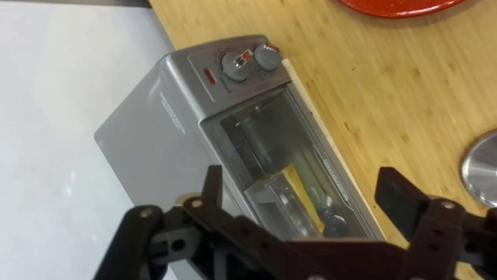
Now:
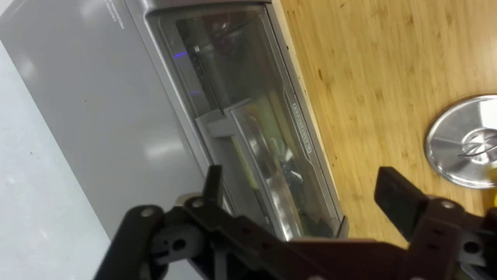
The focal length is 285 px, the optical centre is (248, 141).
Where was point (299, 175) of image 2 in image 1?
[343, 219]
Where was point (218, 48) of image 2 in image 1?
[255, 119]
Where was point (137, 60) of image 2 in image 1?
[196, 153]
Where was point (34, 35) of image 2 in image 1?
[122, 141]
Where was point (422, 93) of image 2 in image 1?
[445, 131]
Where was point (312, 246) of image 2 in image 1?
on the gripper
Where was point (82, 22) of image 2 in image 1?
[156, 131]
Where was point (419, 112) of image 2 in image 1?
[447, 148]
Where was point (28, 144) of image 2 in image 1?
[118, 219]
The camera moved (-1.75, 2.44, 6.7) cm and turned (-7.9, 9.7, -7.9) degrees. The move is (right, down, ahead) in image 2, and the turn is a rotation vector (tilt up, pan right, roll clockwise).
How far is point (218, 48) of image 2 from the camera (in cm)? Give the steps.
In image 1: (255, 119)
Lens distortion: small
Without the rotation = (255, 119) rotated by (7.9, -9.7, 7.9) degrees = (212, 76)
Parallax in y = 76 - 48 = 28 px
Pixels from centre = 76 - 141 = -65 px
Depth = (focal length · move down - pixels from centre · move ahead) / parallax = (285 · 2.44 - (-65) · 6.7) / 28 = (695.4 - (-435.5)) / 28 = 1130.9 / 28 = 40.4 cm
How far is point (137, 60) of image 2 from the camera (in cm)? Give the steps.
In image 1: (196, 153)
Lens distortion: small
Without the rotation = (196, 153) rotated by (7.9, -9.7, 7.9) degrees = (145, 102)
Parallax in y = 102 - 60 = 42 px
Pixels from centre = 102 - 141 = -39 px
Depth = (focal length · move down - pixels from centre · move ahead) / parallax = (285 · 2.44 - (-39) · 6.7) / 42 = (695.4 - (-261.3)) / 42 = 956.7 / 42 = 22.8 cm
